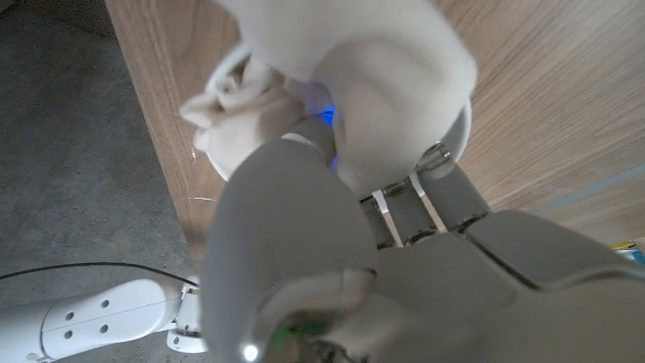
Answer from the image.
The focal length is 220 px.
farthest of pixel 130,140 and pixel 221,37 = pixel 130,140
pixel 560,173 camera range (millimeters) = 241
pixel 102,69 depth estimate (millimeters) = 788
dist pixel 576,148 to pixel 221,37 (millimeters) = 312
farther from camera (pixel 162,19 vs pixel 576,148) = pixel 576,148
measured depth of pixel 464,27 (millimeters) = 129
